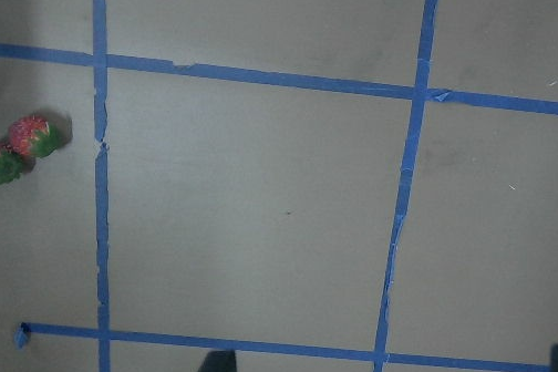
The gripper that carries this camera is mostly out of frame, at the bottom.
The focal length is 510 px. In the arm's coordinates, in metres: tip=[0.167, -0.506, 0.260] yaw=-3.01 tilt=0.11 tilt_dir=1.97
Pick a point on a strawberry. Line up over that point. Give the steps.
Strawberry: at (33, 136)
Spot straight below the gripper: (359, 178)
Offset right in the image: about -0.237 m
Offset up in the image: about 0.044 m
Image right, in the arm's axes = (cos(yaw), sin(yaw)) = (cos(-3.01), sin(-3.01)) = (-0.991, -0.131)
Image up, in the arm's axes = (-sin(yaw), cos(yaw)) = (0.131, -0.991)
Move = offset right * image right + offset up * image up = -0.237 * (-0.991, -0.131) + 0.044 * (0.131, -0.991) = (0.241, -0.013) m
New position = tip + move = (0.167, -0.506) + (0.241, -0.013) = (0.408, -0.519) m
Length of the move = sqrt(0.241^2 + (-0.013)^2) = 0.241 m
Lined up to begin with (within 0.02 m)? 0.241 >= 0.02, so no
